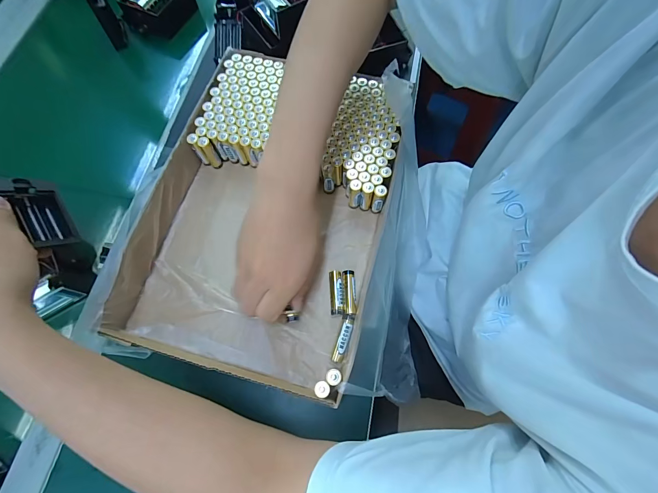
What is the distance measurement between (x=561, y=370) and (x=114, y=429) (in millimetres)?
309

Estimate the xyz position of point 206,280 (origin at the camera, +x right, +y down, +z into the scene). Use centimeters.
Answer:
(-14.2, 3.9, 36.4)

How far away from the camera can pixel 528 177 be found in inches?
10.07

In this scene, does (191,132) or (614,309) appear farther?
(191,132)

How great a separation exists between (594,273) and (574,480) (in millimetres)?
121

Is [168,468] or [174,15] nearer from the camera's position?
[168,468]

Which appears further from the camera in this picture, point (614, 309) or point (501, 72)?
point (501, 72)

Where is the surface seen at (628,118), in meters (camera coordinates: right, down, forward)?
(0.181, -0.078, 0.191)

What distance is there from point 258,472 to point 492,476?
16.0 centimetres

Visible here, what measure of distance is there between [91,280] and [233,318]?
0.195m

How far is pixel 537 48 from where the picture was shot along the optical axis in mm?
242

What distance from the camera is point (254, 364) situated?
332mm

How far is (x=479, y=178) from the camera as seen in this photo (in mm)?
357

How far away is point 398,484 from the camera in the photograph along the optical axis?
7.47 inches

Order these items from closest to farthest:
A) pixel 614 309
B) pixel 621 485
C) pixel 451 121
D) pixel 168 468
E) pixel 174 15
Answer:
pixel 621 485 → pixel 614 309 → pixel 168 468 → pixel 174 15 → pixel 451 121

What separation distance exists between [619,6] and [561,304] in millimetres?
185

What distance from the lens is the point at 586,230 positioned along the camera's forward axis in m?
0.210

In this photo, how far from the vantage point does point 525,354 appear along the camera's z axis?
231 millimetres

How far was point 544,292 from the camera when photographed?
23.6 centimetres

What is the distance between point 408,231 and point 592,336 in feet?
0.796

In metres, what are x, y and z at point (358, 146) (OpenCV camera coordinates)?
(0.034, -0.117, 0.368)

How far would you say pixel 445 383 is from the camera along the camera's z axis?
44.2 centimetres

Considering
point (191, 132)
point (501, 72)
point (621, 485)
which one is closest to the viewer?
point (621, 485)
